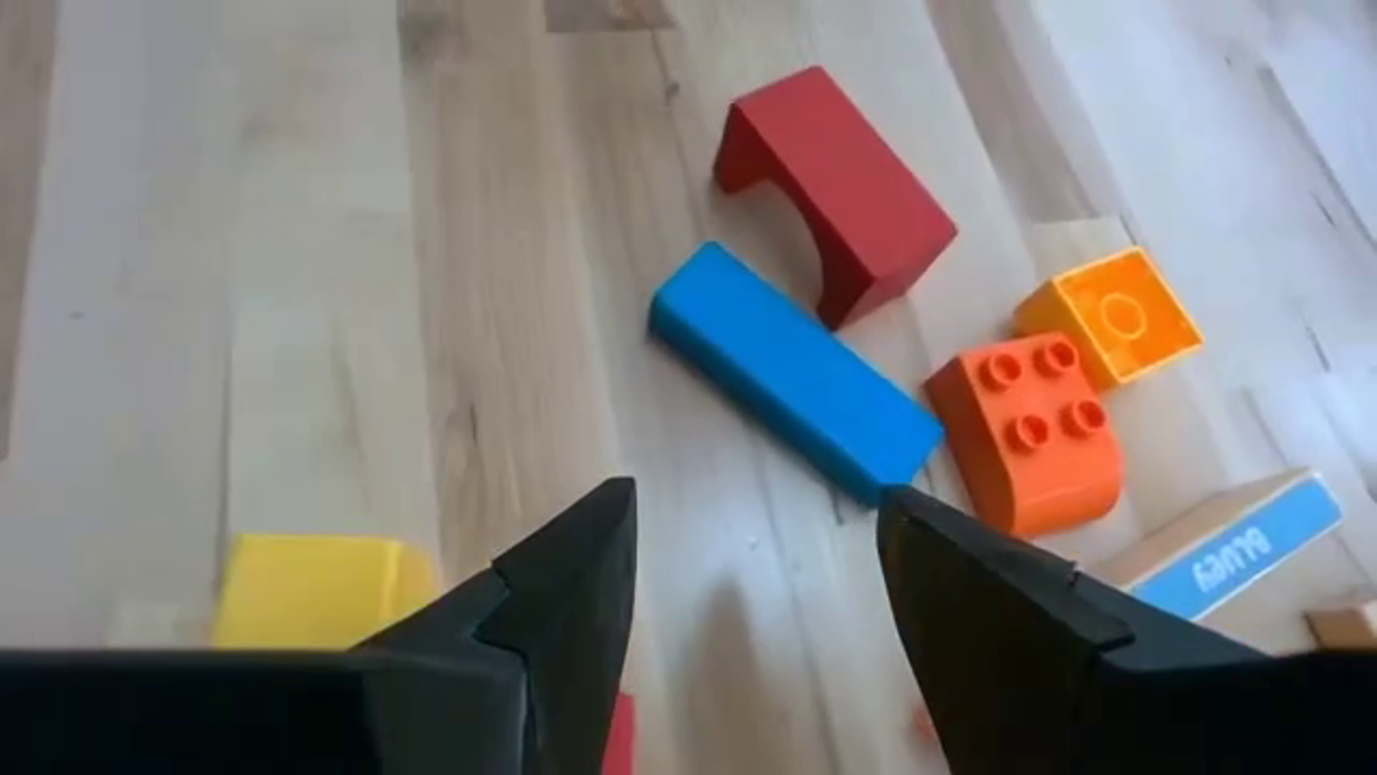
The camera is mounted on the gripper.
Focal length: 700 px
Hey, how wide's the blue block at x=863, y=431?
About 2.8 centimeters.

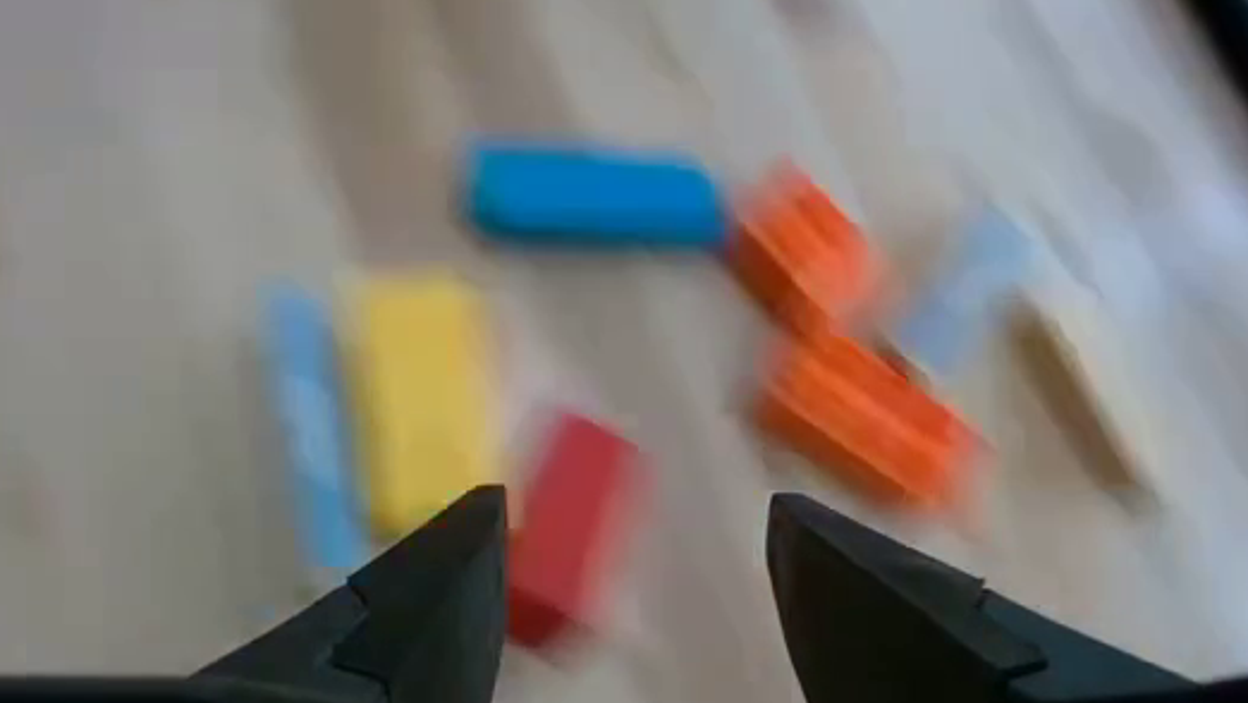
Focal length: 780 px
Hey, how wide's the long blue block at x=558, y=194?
About 2.9 centimeters.

